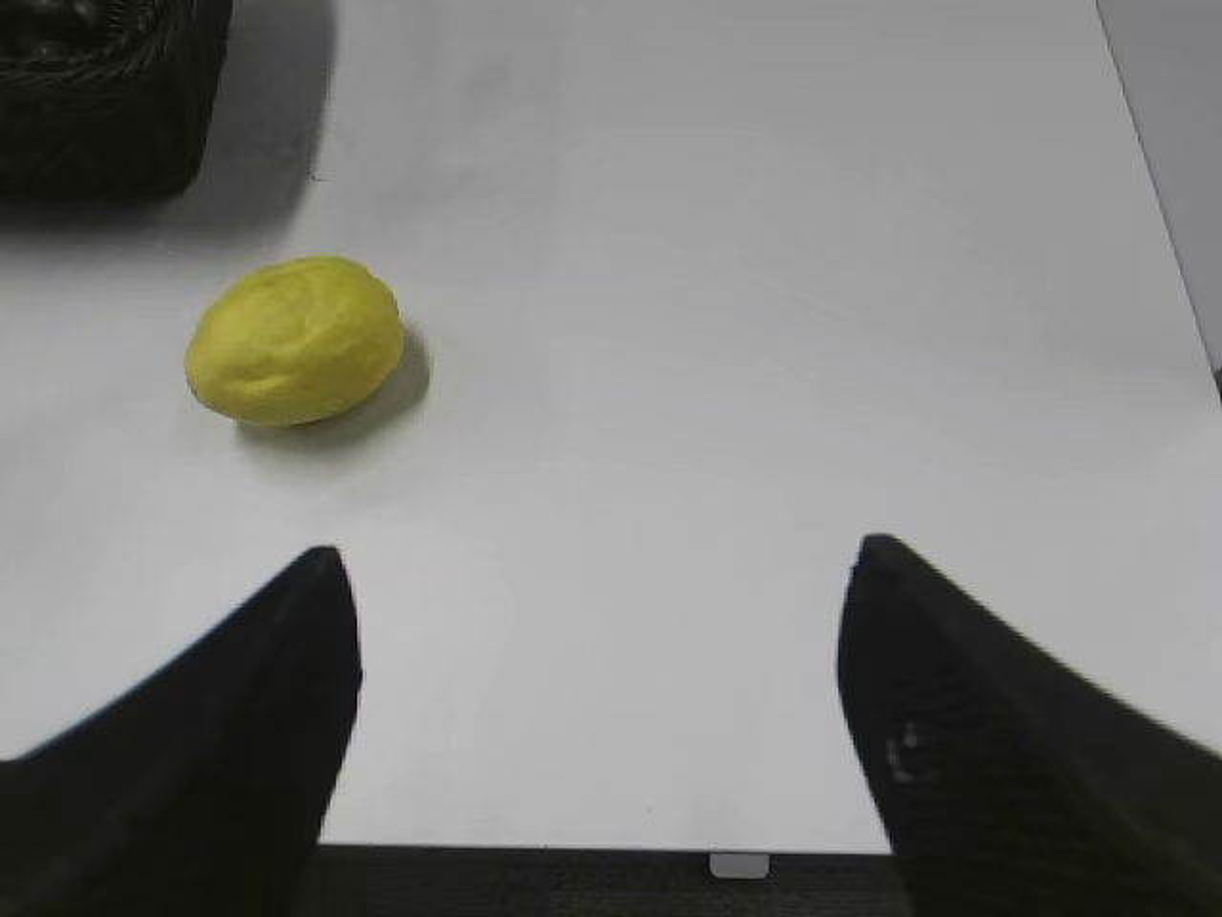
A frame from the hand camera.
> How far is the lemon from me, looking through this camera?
34 centimetres
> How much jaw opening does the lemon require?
8 centimetres
